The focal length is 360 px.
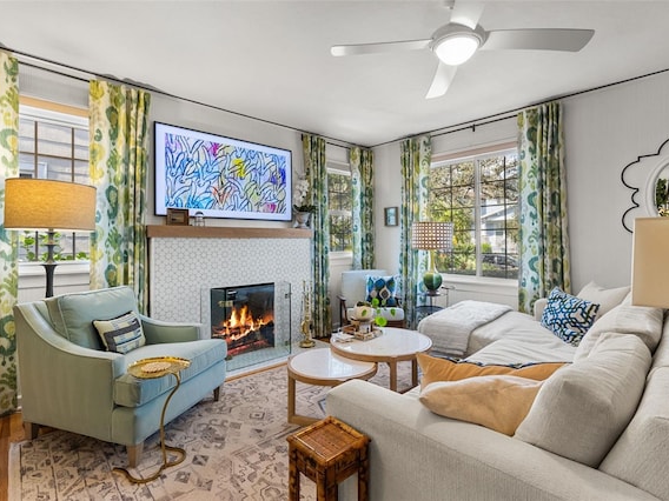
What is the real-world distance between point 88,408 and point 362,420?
5.50ft

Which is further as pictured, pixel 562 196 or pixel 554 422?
pixel 562 196

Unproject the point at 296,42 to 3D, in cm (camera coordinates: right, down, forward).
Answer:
(-26, -143, 250)

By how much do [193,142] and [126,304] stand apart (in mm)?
1689

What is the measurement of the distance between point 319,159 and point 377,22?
237cm

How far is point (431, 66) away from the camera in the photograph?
282cm

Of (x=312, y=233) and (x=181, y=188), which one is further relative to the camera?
(x=312, y=233)

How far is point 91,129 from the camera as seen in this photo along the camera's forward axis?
298 centimetres

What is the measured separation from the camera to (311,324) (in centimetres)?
449

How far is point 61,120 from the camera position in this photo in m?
2.99

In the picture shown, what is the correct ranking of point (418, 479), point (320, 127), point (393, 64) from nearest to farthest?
point (418, 479) < point (393, 64) < point (320, 127)

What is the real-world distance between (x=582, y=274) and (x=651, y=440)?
10.4 feet

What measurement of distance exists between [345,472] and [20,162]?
3313 mm

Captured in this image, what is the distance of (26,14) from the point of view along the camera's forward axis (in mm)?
2223

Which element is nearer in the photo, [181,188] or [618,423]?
[618,423]

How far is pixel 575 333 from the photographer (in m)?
2.76

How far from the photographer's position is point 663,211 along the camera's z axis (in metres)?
2.97

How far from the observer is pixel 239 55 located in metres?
2.68

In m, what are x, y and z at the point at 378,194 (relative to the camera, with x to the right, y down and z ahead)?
(0.64, -0.80, 5.21)

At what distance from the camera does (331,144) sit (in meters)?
4.87

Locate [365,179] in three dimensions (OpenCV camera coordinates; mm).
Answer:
(452, -1017, 5173)

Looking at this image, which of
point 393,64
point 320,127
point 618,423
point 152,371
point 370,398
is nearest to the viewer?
point 618,423

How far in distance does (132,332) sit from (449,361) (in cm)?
218
